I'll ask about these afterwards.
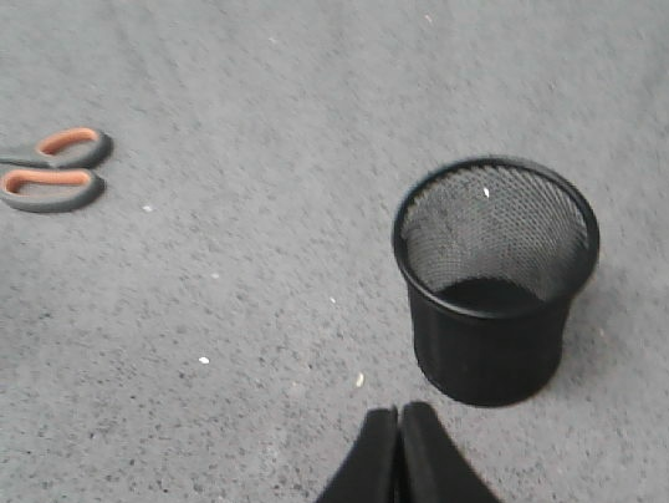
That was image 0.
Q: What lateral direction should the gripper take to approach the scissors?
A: Left
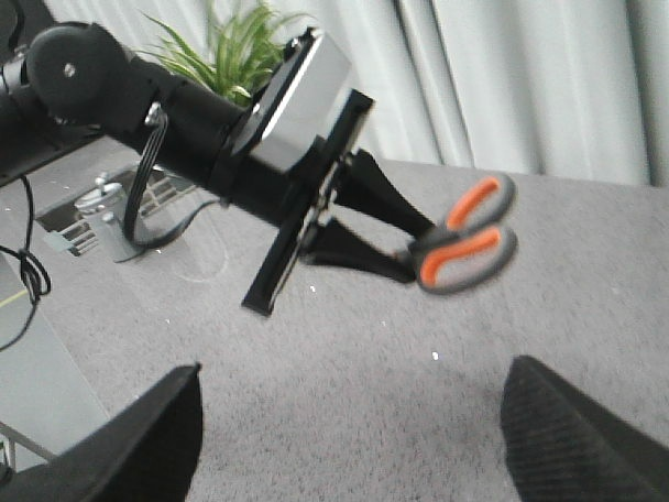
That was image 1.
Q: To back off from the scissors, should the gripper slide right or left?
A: Left
